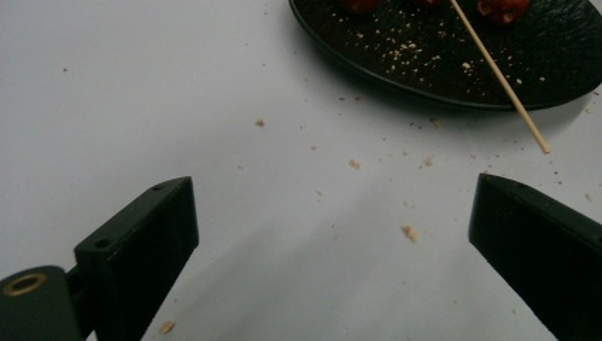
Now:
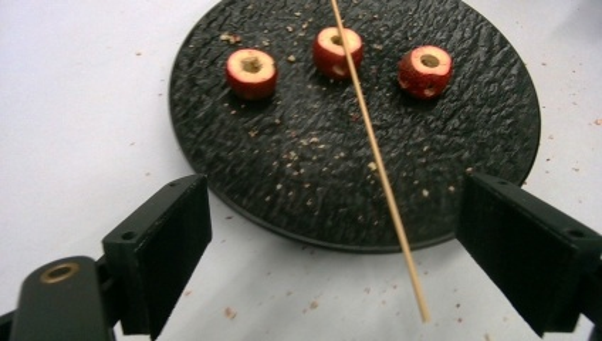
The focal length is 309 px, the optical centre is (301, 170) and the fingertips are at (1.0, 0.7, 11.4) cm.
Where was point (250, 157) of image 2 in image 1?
[363, 48]
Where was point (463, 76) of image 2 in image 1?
[533, 12]
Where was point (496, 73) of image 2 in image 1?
[564, 8]
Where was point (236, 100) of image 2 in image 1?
[342, 12]
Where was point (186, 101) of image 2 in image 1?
[303, 5]
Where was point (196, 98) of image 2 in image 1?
[309, 6]
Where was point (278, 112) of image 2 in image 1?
[378, 25]
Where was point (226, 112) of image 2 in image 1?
[335, 19]
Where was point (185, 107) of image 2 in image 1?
[302, 9]
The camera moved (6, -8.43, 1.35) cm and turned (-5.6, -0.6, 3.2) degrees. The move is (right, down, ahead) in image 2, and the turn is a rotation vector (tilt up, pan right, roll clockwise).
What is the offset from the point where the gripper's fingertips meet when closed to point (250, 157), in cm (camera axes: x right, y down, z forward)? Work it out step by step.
Same point in image 1: (363, 48)
Lens distortion: small
With the camera's turn undone = (363, 48) rotated by (5.6, 0.6, -3.2) degrees = (361, 8)
Shift in y = 8 - 157 = -149 px
Pixels from centre = 8 - 170 = -162 px
Depth = (focal length * move down - pixels from centre * move ahead) / shift = (309 * (-8.43) - (-162) * 1.35) / (-149) = (-2604.87 - (-218.7)) / (-149) = -2386.17 / (-149) = 16.0 cm
Right of the camera = (x - centre x) * depth / focal length = (250 - 301) * 16.0 / 309 = -2.6 cm
Down from the camera = (y - centre y) * depth / focal length = (157 - 170) * 16.0 / 309 = -0.7 cm
From the fingertips = (right, down, depth) - fingertips = (-2.6, -0.7, 16.0) - (1.0, 0.7, 11.4) = (-3.6, -1.4, 4.6) cm
Between the fingers? no
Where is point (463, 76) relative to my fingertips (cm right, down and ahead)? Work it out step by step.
Same point in image 1: (533, 12)
Lens distortion: small
With the camera's turn undone = (533, 12) rotated by (5.6, 0.6, -3.2) degrees = (542, -44)
Shift in y = -44 - 76 = -120 px
Pixels from centre = -44 - 170 = -214 px
Depth = (focal length * move down - pixels from centre * move ahead) / shift = (309 * (-8.43) - (-214) * 1.35) / (-120) = (-2604.87 - (-288.9)) / (-120) = -2315.97 / (-120) = 19.3 cm
Right of the camera = (x - centre x) * depth / focal length = (463 - 301) * 19.3 / 309 = 10.1 cm
Down from the camera = (y - centre y) * depth / focal length = (76 - 170) * 19.3 / 309 = -5.9 cm
From the fingertips = (right, down, depth) - fingertips = (10.1, -5.9, 19.3) - (1.0, 0.7, 11.4) = (9.1, -6.6, 7.9) cm
Between the fingers? no
